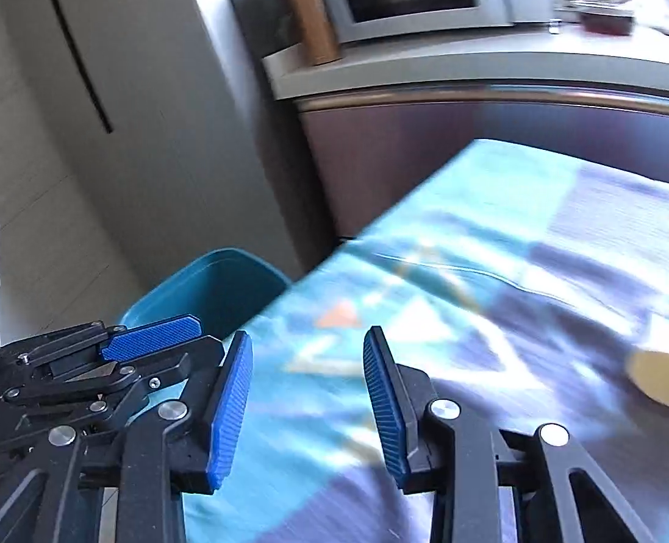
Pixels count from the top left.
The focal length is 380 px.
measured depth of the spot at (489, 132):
19.9 in.
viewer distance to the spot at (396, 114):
22.1 in.
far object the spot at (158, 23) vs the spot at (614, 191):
The spot at (158, 23).
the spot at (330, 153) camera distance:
26.8 in.
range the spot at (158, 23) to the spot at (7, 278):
41.7 in.
